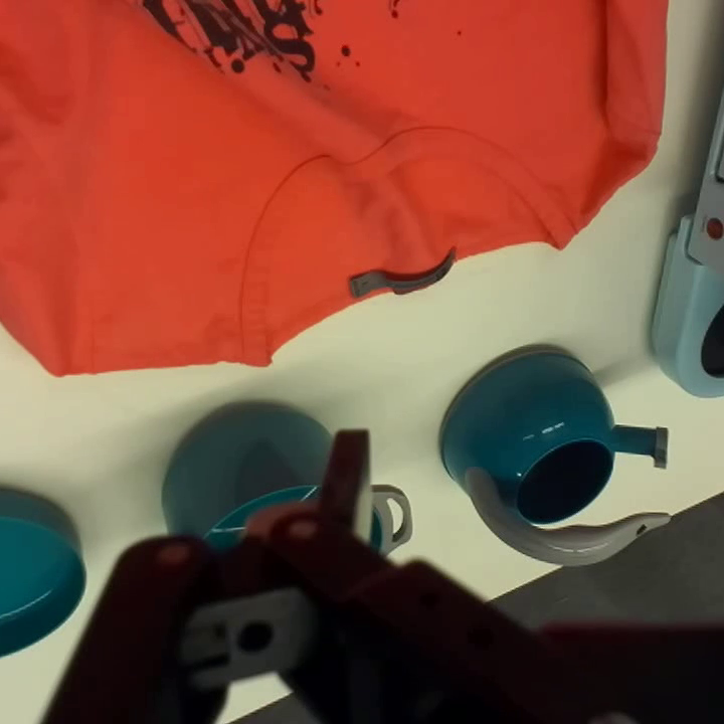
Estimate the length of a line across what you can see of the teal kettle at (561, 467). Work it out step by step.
True size ≈ 15.1 cm
Edges: (460, 387), (644, 532)
Size in pixels = √((644 - 460)² + (532 - 387)²) = 234 px
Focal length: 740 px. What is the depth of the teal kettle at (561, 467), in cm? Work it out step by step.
Depth = focal length · true size / size in pixels = 740 · 15.1 / 234 = 47.8 cm
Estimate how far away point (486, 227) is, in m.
0.436
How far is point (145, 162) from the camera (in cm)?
32.7
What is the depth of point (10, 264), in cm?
32.3
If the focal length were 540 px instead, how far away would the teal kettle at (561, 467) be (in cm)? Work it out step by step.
Depth = focal length · true size / size in pixels = 540 · 15.1 / 234 = 34.8 cm
